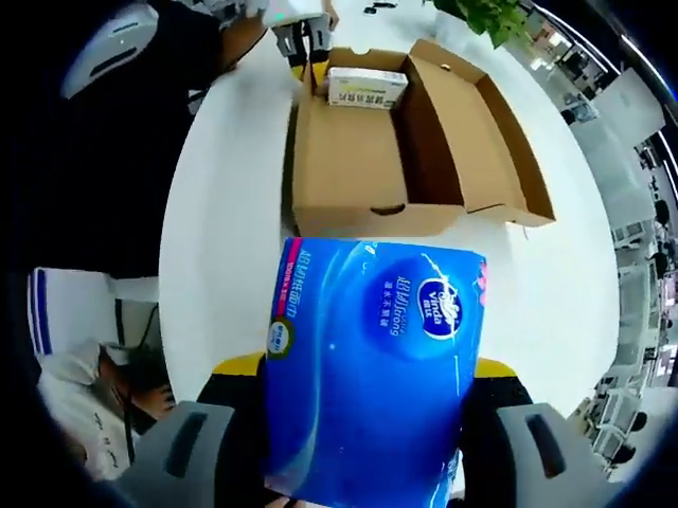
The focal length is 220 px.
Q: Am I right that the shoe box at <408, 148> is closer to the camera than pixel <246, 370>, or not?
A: No
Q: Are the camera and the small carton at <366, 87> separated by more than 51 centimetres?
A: No
